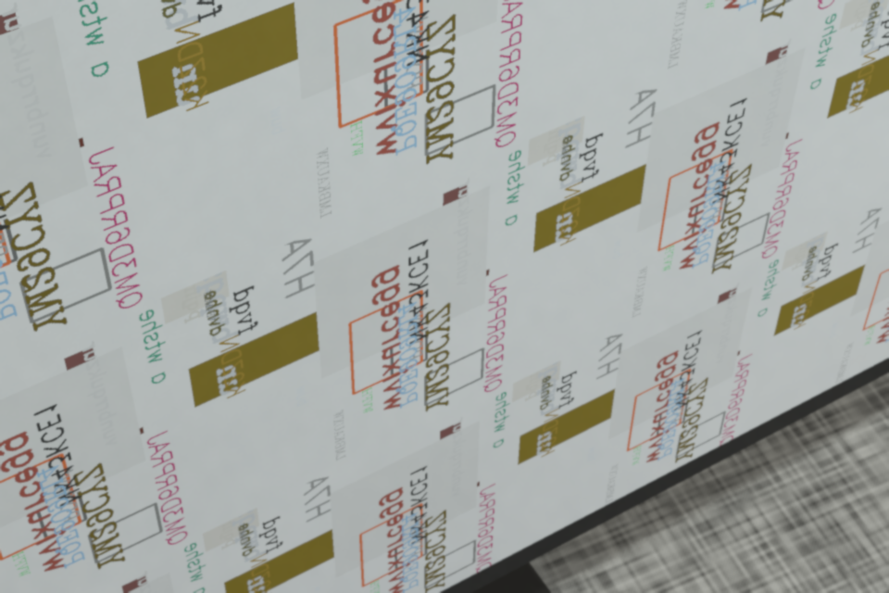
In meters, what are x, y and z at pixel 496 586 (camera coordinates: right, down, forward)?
(0.019, 0.106, 0.649)

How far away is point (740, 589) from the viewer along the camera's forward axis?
2.168 feet

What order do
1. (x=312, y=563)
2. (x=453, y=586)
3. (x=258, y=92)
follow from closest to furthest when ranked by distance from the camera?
(x=258, y=92)
(x=312, y=563)
(x=453, y=586)

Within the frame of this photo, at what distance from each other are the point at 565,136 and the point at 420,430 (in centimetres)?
9.2

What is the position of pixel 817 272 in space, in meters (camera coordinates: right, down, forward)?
(0.105, -0.007, 0.500)

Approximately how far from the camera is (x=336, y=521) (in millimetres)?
452

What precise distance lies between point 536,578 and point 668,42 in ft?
1.011

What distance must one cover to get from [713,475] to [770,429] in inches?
5.46

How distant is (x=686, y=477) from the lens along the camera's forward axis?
54.9cm

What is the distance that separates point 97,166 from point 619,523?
397mm

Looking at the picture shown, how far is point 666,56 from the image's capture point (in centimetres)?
39.0

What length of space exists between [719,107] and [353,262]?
9.8cm

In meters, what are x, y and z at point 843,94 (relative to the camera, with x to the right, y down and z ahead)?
(0.099, -0.050, 0.442)

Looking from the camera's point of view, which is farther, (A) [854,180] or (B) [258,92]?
(A) [854,180]

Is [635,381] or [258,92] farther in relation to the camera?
[635,381]

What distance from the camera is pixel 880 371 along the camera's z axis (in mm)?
572

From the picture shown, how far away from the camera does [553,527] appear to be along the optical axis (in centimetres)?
52.1

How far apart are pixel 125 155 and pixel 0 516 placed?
0.318ft

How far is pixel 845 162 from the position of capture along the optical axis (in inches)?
18.34

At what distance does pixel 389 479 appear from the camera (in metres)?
0.452

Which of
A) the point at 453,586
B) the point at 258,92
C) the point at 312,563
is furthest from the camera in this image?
the point at 453,586

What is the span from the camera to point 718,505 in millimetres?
685
